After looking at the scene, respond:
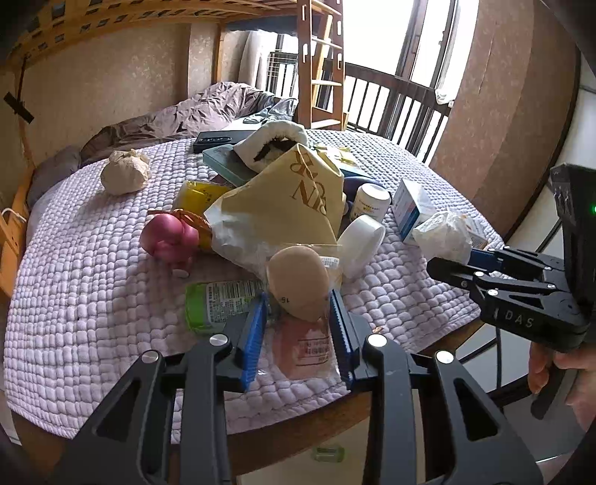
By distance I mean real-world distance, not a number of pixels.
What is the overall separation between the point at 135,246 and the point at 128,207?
68 millimetres

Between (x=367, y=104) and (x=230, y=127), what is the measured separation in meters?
1.262

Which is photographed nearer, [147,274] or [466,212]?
[147,274]

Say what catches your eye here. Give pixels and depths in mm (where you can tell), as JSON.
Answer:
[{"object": "small green scrap", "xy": [328, 453]}, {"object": "clear plastic packet", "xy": [304, 332]}, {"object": "pink pig-like toy", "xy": [170, 239], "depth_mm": 128}, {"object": "yellow paper bag", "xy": [287, 209], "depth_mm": 145}, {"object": "green wrapper", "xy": [212, 302], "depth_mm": 132}, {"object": "beige egg-shaped sponge", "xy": [298, 284], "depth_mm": 105}]

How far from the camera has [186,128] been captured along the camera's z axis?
128.2cm

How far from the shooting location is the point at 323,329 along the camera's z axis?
10.4cm

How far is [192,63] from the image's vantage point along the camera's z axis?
150.1 cm

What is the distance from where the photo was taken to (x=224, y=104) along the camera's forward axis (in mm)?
1578

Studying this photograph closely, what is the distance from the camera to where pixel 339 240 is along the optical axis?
0.511 feet

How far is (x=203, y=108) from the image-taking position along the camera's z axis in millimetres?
1477

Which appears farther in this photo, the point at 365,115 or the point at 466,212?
the point at 365,115

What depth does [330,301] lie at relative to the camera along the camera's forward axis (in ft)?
0.346

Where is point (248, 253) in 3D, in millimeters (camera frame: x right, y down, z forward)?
(-29, 6, 140)

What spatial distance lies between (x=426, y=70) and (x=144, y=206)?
2015 millimetres

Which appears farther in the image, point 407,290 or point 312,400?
point 407,290

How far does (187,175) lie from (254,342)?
9.46 inches

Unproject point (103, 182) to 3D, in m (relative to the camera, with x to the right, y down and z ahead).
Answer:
(-0.231, -0.074, 0.195)

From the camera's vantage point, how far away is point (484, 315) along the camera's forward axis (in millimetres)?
101
